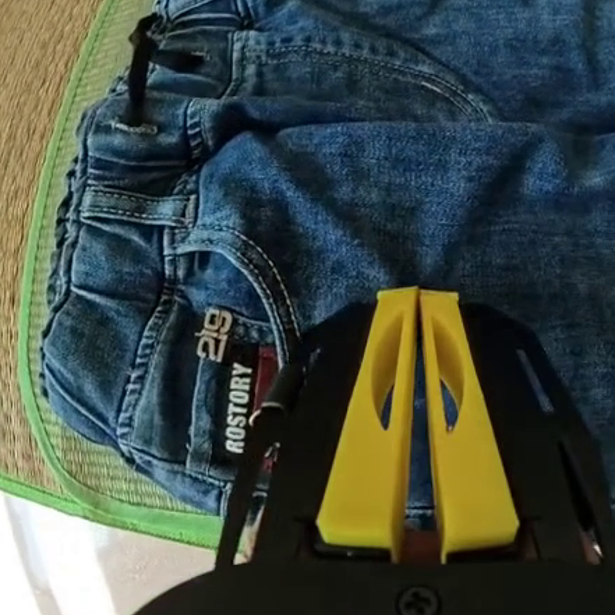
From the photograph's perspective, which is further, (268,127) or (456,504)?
(268,127)

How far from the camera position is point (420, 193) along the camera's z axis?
175 millimetres

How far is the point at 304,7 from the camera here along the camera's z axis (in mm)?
202

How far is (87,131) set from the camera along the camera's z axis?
0.186 metres

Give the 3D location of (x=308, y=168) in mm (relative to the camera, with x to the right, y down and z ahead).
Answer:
(-1, -67, 186)

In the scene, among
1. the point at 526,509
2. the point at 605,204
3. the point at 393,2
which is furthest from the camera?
the point at 393,2

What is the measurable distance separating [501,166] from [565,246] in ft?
0.169

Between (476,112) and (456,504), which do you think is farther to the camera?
(476,112)

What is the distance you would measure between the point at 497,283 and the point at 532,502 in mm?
131

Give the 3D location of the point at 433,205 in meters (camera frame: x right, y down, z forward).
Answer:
(0.057, -0.048, 0.174)

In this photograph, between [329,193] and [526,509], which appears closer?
[526,509]

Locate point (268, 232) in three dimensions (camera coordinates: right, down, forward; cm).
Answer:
(-1.9, -3.5, 18.6)

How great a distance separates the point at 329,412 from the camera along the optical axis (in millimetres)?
85

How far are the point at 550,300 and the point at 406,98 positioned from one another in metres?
0.133

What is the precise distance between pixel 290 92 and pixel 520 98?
0.132m

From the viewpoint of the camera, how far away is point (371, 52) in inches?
7.89

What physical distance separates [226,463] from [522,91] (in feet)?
0.861

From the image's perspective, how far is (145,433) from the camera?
0.199 m

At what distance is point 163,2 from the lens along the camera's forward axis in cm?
23.2

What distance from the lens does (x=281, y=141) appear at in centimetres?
19.1

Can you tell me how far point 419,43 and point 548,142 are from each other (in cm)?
10.4

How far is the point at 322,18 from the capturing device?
203 millimetres

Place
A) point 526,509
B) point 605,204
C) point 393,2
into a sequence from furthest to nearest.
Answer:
point 393,2 → point 605,204 → point 526,509
